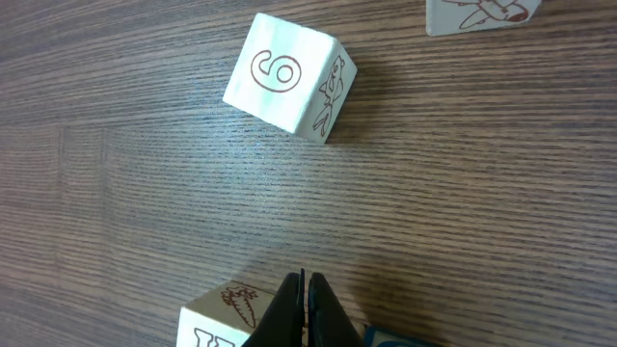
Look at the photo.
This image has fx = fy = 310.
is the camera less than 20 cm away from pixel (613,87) yes
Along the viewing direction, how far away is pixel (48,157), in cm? 18.4 cm
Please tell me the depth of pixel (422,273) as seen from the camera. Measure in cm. 10.7 cm
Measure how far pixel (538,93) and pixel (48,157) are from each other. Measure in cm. 24.2 cm
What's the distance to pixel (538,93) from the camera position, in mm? 95 mm
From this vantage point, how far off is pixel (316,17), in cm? 12.3 cm
